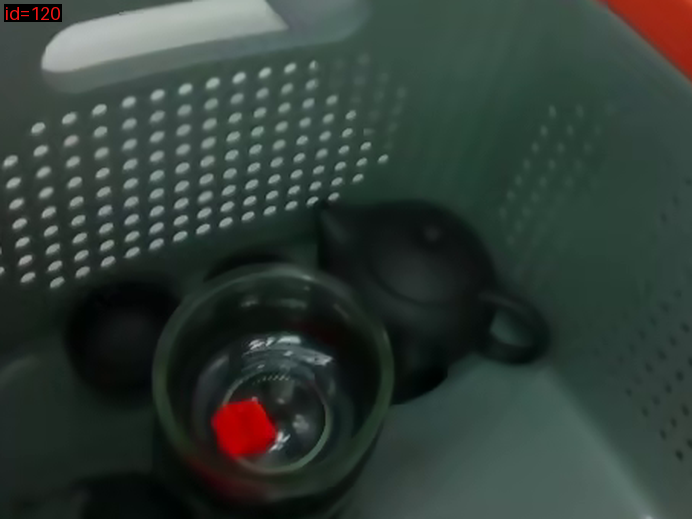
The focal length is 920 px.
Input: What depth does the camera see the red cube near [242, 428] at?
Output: About 33.7 centimeters
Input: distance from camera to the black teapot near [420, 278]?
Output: About 37.9 centimeters
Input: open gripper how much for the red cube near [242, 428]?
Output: About 2.0 centimeters
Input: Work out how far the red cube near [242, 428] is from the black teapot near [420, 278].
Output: About 9.2 centimeters
